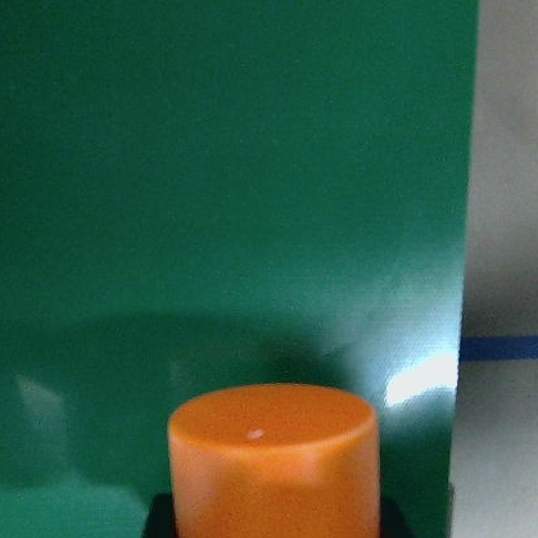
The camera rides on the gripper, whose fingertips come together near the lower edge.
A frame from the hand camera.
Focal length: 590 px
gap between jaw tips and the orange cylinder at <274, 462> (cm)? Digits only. 5.4
